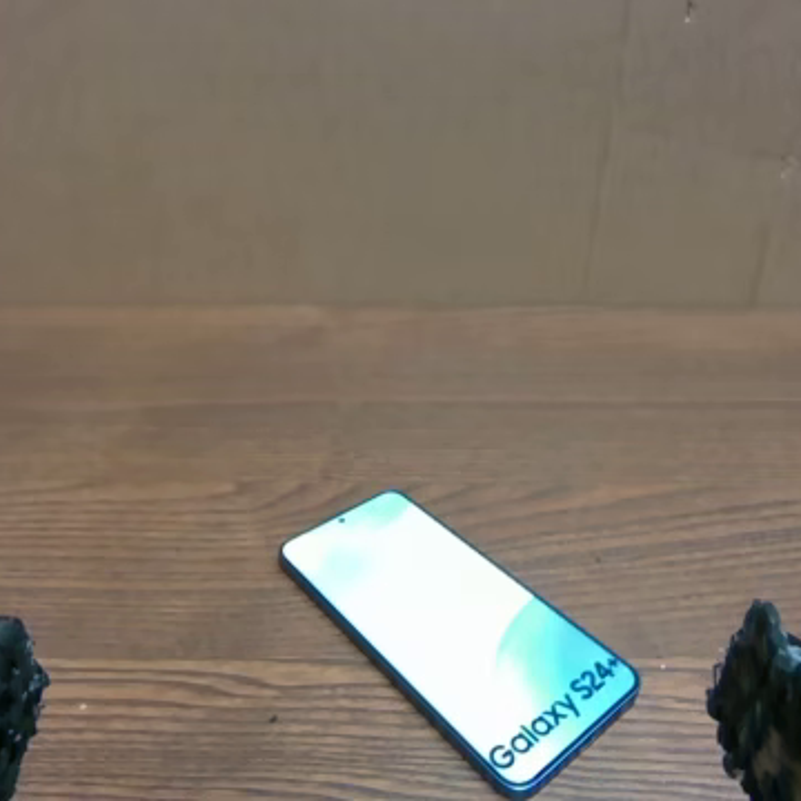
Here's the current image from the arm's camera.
Homework: in the wrist camera image, how far above or below the gripper axis is the phone (cm)? Number only. Count down as positive.
14.7
